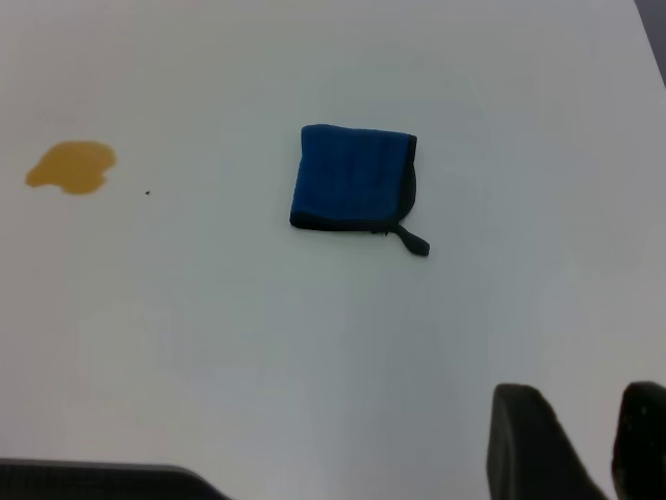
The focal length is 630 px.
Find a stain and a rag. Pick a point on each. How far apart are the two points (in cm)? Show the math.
Stain: at (71, 167), depth ≈ 59.9 cm
Rag: at (352, 176), depth ≈ 57.4 cm
Gap in the image plane ≈ 26.3 cm
Depth gap = 59.9 − 57.4 = 2.5 cm
Straight-line distance = √(gap in the image plane² + depth gap²) = √(26.3² + 2.5²) = 26.4 cm
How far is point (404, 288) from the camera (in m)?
0.53
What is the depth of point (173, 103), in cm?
64.2
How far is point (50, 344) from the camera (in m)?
0.51
